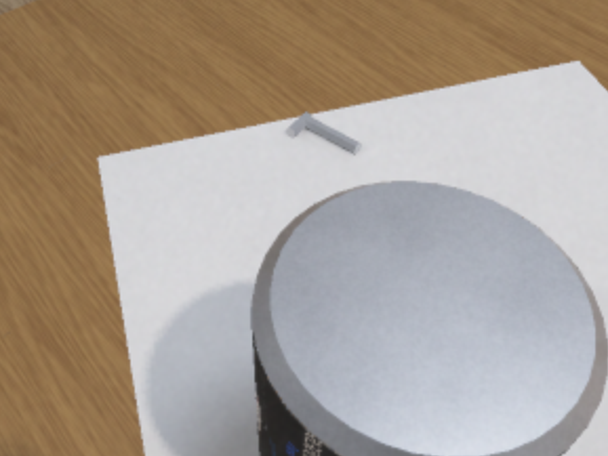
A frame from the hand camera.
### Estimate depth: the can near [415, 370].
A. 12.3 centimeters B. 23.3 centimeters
A

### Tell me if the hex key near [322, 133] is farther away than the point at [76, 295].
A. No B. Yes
B

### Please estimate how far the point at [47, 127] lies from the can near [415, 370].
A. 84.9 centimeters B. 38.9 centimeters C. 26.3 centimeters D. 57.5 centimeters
C

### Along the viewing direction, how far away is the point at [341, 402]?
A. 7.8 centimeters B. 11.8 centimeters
B

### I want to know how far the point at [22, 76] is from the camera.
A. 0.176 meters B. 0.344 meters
B

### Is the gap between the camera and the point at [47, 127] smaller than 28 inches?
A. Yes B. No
A

